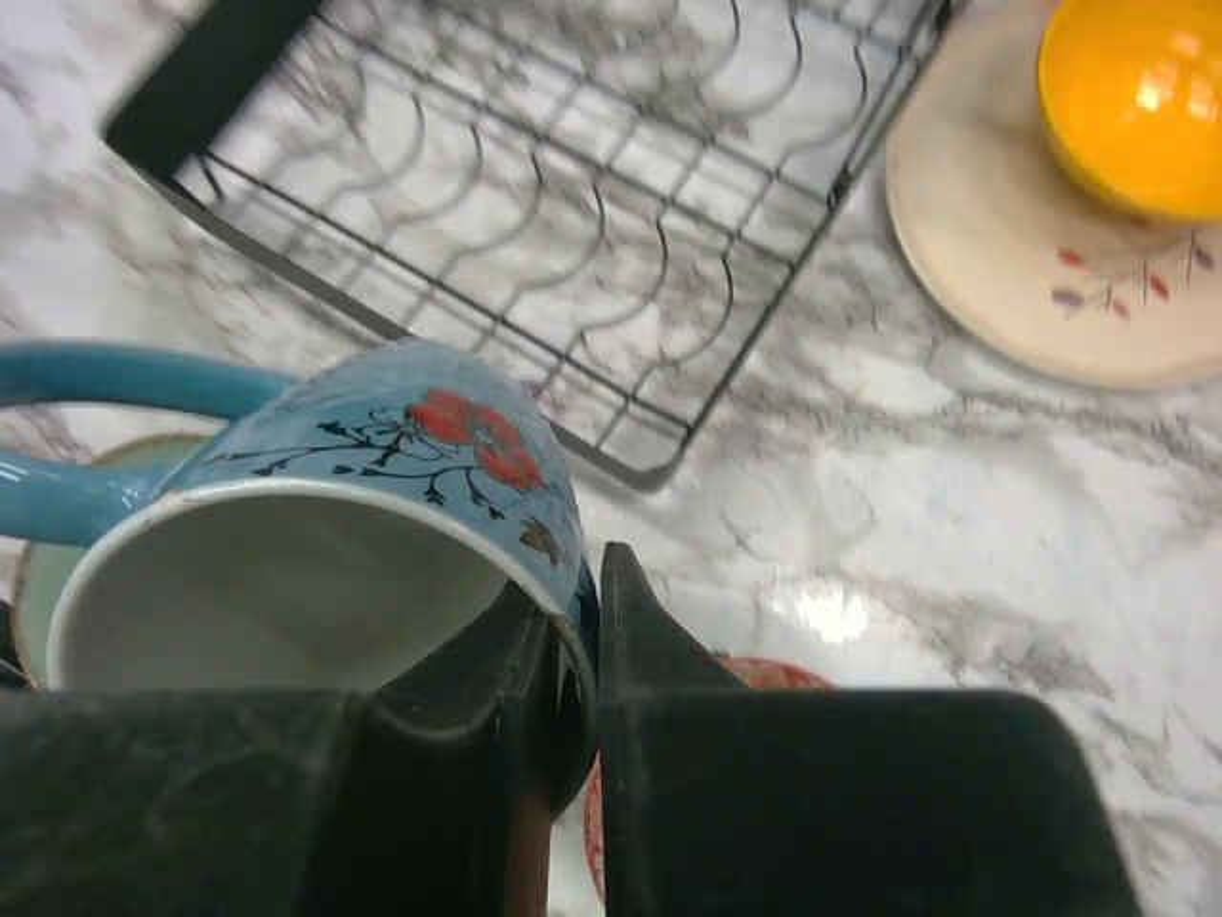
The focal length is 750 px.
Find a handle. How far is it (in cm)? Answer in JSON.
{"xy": [52, 501], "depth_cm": 11.8}
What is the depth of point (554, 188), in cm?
38.3
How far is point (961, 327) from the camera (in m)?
0.358
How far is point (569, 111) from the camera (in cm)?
39.1
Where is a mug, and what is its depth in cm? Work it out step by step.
Location: (371, 497)
Edges: (88, 547), (583, 547)
Size in the image = 583 - 88 = 495 px
Real size ~ 7.2 cm
Distance = focal length * real size / size in the image = 750 * 7.2 / 495 = 10.9 cm
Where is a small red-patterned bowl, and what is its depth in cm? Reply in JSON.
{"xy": [774, 673], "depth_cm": 28.4}
